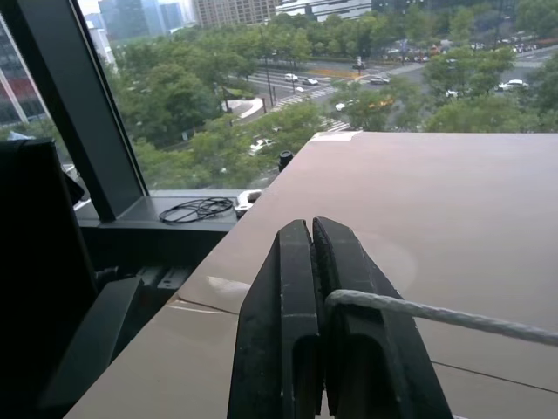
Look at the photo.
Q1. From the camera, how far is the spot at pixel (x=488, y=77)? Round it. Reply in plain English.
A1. Looks like 41 inches.

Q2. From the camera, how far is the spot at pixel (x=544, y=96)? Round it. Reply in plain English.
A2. Looks like 36 inches.

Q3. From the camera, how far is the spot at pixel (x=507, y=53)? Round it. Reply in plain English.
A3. Looks like 39 inches.

